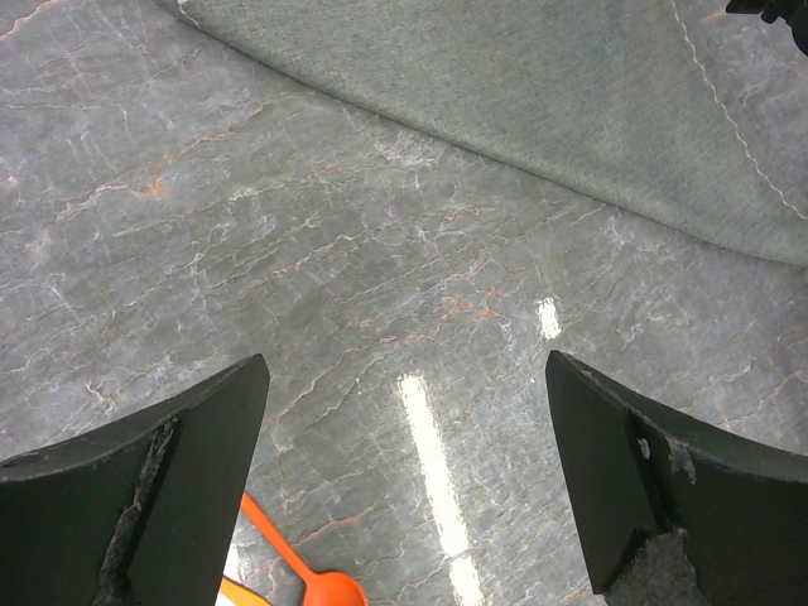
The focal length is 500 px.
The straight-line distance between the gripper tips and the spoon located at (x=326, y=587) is 25.9 centimeters.
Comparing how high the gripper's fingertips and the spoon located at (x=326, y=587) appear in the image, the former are higher.
